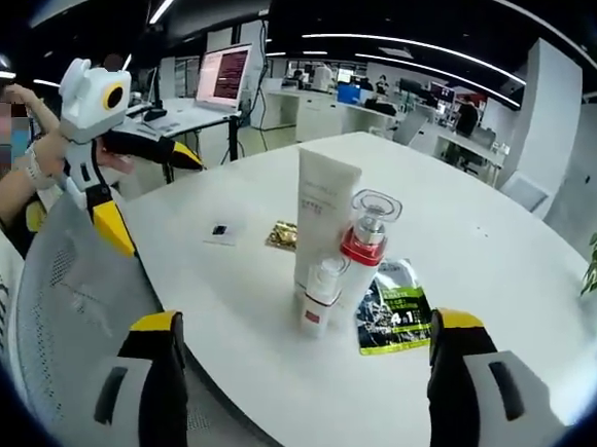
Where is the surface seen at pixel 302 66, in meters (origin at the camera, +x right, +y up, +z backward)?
(0.045, 3.744, -4.207)

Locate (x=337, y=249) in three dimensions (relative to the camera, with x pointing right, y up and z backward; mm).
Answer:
(35, -23, -193)

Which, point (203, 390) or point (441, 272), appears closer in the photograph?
point (203, 390)

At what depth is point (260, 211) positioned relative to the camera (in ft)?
1.401

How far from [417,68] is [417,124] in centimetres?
391.7

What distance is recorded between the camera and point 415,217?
453 mm

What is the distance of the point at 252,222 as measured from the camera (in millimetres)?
398

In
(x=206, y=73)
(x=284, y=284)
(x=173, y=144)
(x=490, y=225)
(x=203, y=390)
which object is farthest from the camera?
(x=206, y=73)

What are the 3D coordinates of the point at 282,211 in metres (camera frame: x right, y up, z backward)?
(-0.032, 0.025, -0.433)

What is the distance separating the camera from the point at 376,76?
424.3cm

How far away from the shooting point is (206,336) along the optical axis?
0.217 meters

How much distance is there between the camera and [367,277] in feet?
0.600

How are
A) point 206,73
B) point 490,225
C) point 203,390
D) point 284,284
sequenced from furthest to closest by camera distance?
point 206,73, point 490,225, point 284,284, point 203,390

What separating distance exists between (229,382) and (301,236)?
178 millimetres

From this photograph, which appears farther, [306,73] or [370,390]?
[306,73]

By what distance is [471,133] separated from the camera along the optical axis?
8.015ft

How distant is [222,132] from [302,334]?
225.2cm

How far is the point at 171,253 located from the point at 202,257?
0.059 meters

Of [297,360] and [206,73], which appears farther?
[206,73]

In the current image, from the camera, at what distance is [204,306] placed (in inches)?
9.82

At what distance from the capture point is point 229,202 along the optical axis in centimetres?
44.3

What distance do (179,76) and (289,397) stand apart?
5.596 meters

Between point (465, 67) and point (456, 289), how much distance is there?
5.622m
